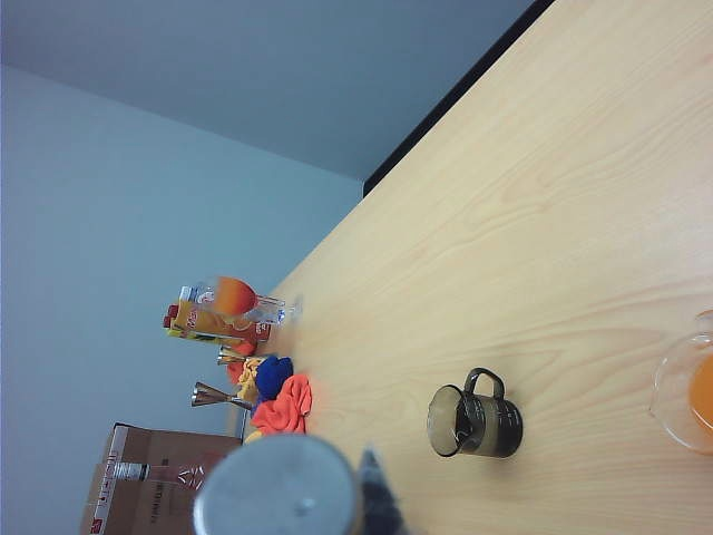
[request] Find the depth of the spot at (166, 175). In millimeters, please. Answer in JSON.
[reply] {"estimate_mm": 2318}
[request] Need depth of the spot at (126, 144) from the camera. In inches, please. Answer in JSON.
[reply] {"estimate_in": 89.8}
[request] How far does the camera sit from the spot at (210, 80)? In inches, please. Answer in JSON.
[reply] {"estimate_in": 86.3}
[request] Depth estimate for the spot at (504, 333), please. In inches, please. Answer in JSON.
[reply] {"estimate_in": 19.1}
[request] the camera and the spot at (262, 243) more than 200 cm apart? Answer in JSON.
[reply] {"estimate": true}
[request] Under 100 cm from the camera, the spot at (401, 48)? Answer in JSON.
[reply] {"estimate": false}
